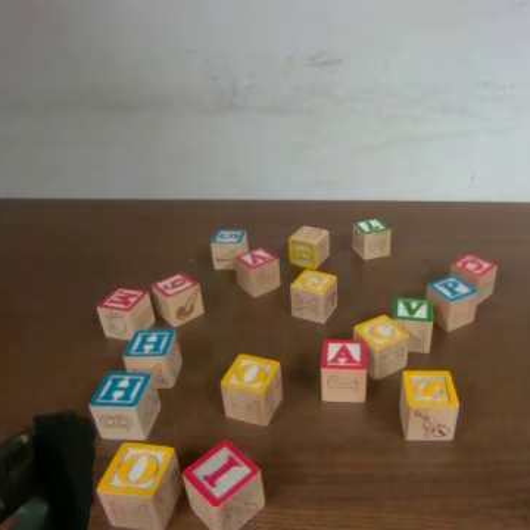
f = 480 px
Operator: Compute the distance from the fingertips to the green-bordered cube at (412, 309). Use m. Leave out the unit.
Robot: 0.278
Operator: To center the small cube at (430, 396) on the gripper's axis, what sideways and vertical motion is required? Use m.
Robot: right 0.062 and down 0.126
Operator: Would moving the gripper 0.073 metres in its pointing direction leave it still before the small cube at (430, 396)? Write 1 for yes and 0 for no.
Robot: 1
